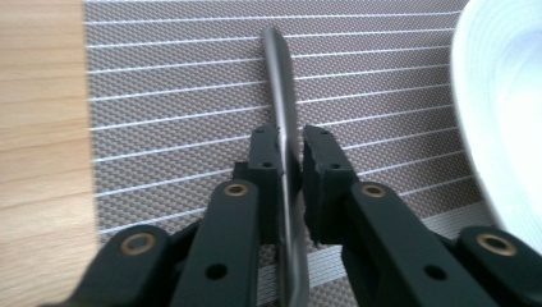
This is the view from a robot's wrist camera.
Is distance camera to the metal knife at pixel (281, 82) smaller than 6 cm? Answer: No
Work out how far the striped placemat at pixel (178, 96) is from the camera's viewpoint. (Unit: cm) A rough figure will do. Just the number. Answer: 11
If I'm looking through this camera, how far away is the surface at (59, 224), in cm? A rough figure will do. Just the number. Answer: 9
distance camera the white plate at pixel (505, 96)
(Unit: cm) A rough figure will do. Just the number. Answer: 14
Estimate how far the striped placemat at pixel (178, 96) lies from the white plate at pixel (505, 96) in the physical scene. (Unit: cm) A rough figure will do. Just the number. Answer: 16
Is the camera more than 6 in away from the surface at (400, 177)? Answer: No
